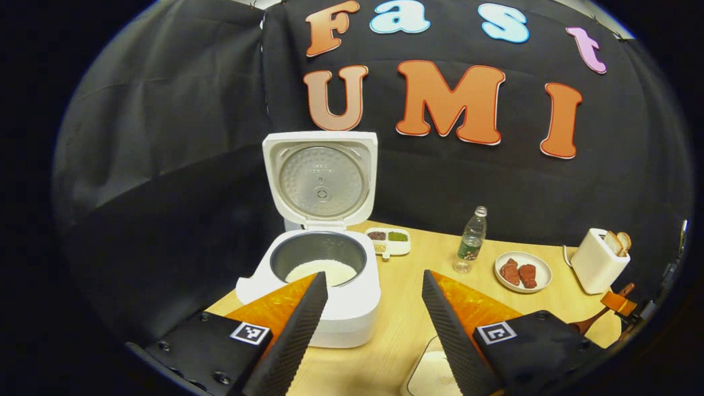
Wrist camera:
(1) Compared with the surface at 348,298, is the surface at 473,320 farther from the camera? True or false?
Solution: False.
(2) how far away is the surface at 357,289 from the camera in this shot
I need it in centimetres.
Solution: 32.7
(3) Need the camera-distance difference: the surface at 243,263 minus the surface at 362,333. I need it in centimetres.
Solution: 66.4
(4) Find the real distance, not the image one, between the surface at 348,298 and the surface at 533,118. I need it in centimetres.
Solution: 71.9
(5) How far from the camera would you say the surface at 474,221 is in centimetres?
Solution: 46.8
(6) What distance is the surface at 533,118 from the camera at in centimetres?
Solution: 43.1
